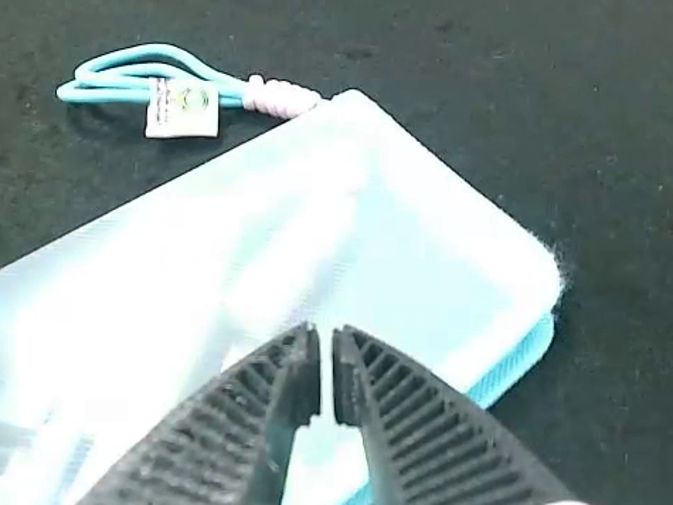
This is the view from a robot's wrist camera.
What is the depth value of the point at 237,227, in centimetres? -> About 24.8 cm.
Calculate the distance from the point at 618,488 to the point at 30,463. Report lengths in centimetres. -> About 17.5 cm.
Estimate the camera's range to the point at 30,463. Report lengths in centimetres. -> About 20.1 cm.
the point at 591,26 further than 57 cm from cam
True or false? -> False.
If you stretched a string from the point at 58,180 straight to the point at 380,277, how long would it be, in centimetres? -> About 13.6 cm.
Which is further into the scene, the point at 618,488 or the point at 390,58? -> The point at 390,58.
